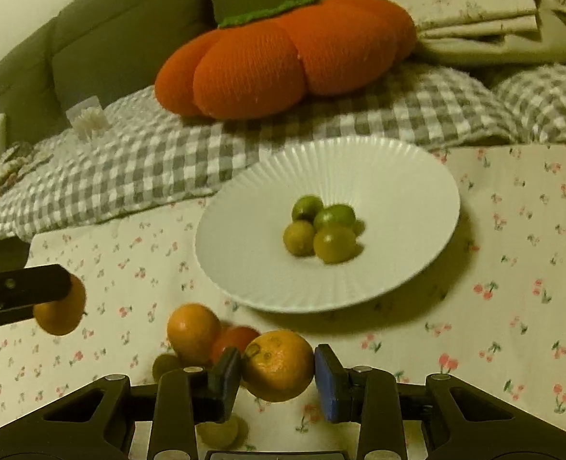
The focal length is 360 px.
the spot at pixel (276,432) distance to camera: 7.3 inches
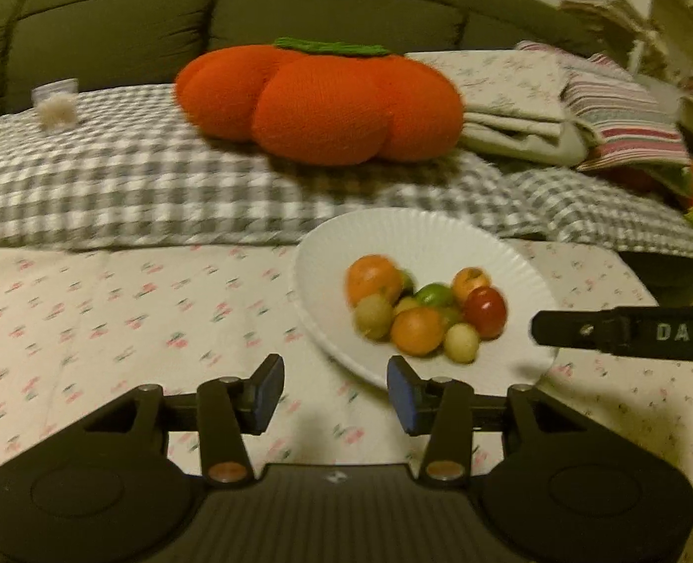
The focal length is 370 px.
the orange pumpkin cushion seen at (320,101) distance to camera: 11.9 inches
